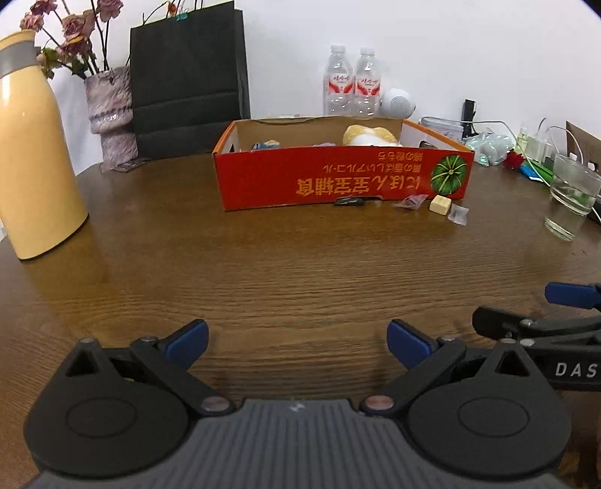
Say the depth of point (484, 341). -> It's about 15.6 cm away.
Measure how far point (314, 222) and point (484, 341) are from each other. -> Just about 19.8 cm.
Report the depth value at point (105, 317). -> The camera is 18.3 cm from point (105, 317).
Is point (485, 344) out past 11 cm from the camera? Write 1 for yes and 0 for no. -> 1
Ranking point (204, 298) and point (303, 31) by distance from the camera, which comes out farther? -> Point (303, 31), I'd say.
